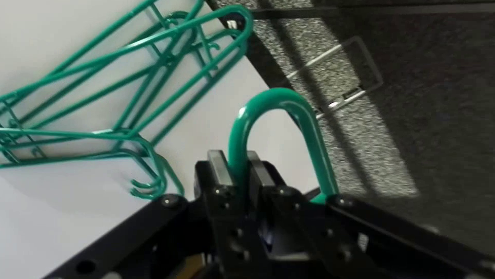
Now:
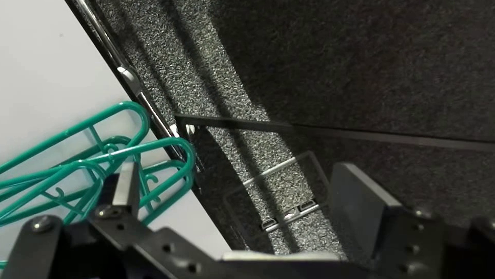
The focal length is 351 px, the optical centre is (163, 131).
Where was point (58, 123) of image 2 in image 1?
[123, 6]
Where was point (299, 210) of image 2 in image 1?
[344, 98]
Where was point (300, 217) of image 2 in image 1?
[345, 105]
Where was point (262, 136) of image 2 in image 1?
[306, 26]
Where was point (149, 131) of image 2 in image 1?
[204, 4]
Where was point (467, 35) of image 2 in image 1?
out of view
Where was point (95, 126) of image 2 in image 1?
[155, 3]
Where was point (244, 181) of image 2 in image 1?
[288, 75]
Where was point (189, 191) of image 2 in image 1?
[243, 58]
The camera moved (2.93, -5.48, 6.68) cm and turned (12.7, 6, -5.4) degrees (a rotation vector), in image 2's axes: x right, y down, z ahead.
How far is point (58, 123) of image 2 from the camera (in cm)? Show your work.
In image 1: (123, 6)
Lens distortion: small
Corrected for the turn = (123, 6) rotated by (-12.7, -6, 5.4) degrees = (96, 83)
Shift in y = 83 − 123 = -40 px
Pixels from centre = 83 − 131 = -48 px
Depth = (focal length × move down − pixels from centre × move ahead) ÷ shift = (351 × (-5.48) − (-48) × 6.68) ÷ (-40) = (-1923.48 − (-320.64)) ÷ (-40) = -1602.84 ÷ (-40) = 40.1 cm
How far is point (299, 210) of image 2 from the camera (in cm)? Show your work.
In image 1: (344, 98)
Lens distortion: small
Corrected for the turn = (344, 98) rotated by (-12.7, -6, 5.4) degrees = (300, 191)
Shift in y = 191 − 210 = -19 px
Pixels from centre = 191 − 131 = 60 px
Depth = (focal length × move down − pixels from centre × move ahead) ÷ shift = (351 × (-5.48) − 60 × 6.68) ÷ (-19) = (-1923.48 − 400.8) ÷ (-19) = -2324.28 ÷ (-19) = 122.3 cm
